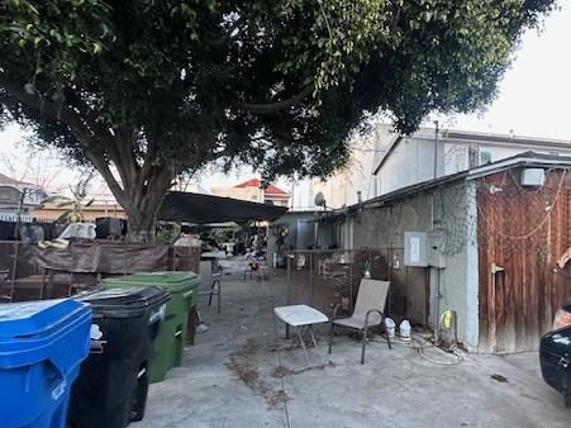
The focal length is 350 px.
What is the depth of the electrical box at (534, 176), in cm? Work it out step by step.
Opposite edges: (520, 177), (545, 177)
True span ~ 35.3 cm
Apparent span = 545 - 520 = 25 px
Distance from the camera = focal length * true span / apparent span = 350 * 35.3 / 25 = 494.2 cm
